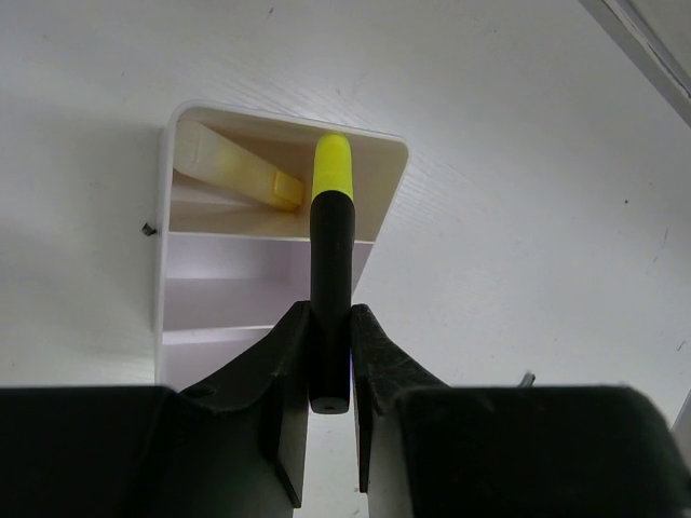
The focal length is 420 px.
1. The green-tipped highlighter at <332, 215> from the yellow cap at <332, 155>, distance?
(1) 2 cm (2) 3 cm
(2)
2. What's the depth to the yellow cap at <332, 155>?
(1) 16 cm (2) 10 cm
(1)
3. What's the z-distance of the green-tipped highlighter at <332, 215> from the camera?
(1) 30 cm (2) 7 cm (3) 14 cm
(3)
